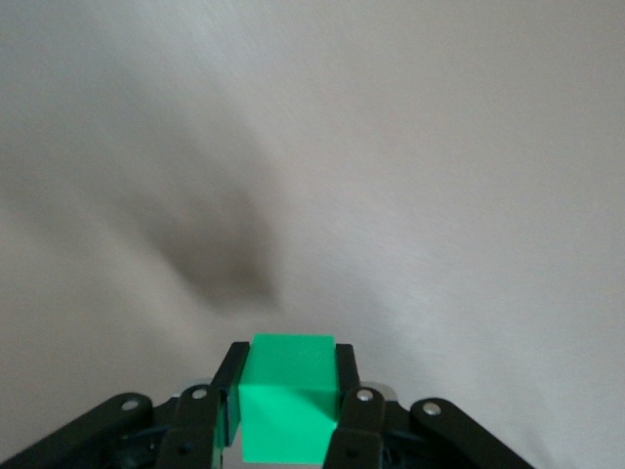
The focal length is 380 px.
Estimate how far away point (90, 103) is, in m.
0.172
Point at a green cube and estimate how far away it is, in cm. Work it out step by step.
Location: (289, 380)
Opposite edges: (240, 399), (338, 399)
Apparent size = 338 − 240 = 98 px
Physical size ≈ 3.2 cm
Depth = focal length × physical size ÷ apparent size = 380 × 3.2 ÷ 98 = 12.4 cm
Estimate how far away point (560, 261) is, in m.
0.226
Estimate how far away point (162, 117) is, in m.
0.177
